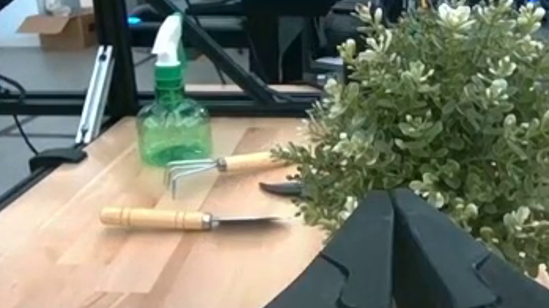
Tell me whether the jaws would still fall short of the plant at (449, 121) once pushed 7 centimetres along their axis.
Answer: yes
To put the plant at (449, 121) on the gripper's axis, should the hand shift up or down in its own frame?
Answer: down
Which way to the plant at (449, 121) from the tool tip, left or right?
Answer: right
